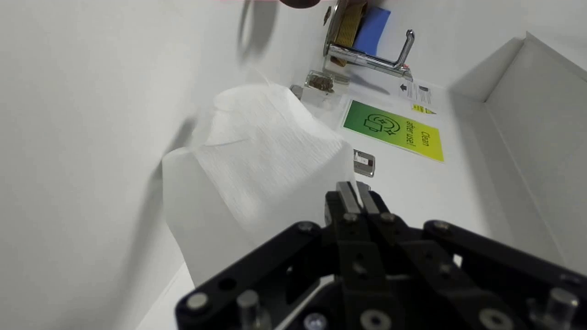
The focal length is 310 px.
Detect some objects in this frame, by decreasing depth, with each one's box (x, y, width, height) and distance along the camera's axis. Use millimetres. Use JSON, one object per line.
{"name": "blue sponge", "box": [353, 7, 37, 49], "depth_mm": 1231}
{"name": "green yellow sign", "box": [343, 100, 101, 61], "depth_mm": 929}
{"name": "clear plastic container", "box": [305, 70, 30, 25], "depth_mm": 881}

